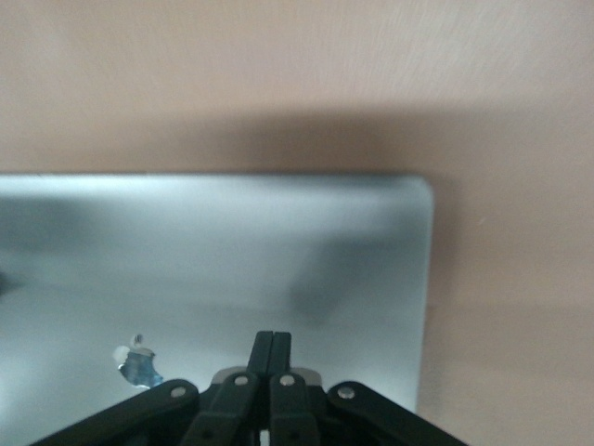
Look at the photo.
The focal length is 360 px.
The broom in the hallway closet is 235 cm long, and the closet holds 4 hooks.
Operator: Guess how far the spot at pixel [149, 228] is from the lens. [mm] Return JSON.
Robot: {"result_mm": 178}
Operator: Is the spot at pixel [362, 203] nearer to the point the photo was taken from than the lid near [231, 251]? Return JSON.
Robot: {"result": true}
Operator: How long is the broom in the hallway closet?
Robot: 235 cm
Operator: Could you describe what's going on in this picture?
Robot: A silvery, flat panel with rounded corners and a shiny apple-shaped logo lies on a plain tan surface. A black gripper with visible screws reaches in from the bottom edge. The image is a bit blurry, and soft shadows fall across the panel and the surface around it.
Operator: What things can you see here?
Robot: I can see a silvery panel with an apple-shaped logo, a black gripper and a tan surface.
